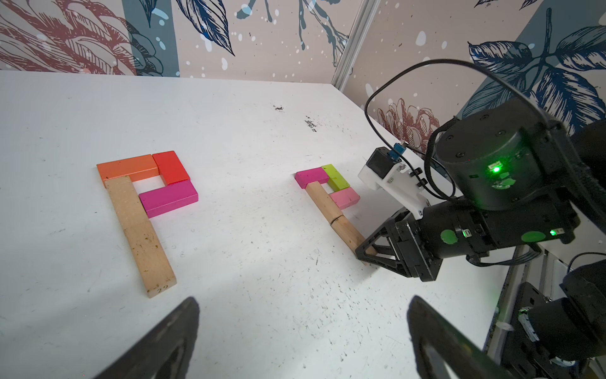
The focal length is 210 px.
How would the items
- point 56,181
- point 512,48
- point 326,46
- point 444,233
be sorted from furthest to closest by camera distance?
point 326,46 > point 512,48 > point 56,181 > point 444,233

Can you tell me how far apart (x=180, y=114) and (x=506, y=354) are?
62.6 cm

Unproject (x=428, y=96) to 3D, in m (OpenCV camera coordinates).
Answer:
(0.371, -0.243, 0.620)

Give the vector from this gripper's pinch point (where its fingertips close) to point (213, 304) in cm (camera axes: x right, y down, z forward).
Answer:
(-9.2, 6.6, 12.7)

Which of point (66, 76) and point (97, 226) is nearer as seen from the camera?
point (97, 226)

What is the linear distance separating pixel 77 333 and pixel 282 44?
0.70 metres

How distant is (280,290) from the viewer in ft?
0.83

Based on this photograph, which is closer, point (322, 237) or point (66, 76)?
point (322, 237)

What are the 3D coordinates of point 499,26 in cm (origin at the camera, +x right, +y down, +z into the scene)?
(43.8, -33.0, 47.0)

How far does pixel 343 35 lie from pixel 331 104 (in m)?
0.26

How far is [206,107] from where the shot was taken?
45.3 centimetres

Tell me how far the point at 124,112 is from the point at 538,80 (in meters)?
0.81

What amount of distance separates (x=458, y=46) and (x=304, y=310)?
0.67 m

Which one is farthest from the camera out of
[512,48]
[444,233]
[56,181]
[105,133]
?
[512,48]

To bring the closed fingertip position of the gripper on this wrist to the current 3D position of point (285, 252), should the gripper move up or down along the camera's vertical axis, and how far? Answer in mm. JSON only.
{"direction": "down", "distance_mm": 34}

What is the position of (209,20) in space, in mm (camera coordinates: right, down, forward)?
(-215, -362, 498)

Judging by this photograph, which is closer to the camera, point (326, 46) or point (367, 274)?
point (367, 274)

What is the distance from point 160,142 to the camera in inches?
13.66

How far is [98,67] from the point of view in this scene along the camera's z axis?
432mm

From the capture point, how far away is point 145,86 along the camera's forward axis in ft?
1.42

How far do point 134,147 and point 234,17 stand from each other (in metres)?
0.40

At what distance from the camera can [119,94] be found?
0.39m

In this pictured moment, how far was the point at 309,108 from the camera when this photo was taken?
0.62m

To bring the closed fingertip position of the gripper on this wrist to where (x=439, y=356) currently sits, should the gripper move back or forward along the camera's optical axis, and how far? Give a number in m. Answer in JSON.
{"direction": "back", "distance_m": 0.019}

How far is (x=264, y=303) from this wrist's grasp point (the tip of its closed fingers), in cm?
16.5

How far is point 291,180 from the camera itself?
0.39 meters

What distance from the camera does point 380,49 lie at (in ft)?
2.31
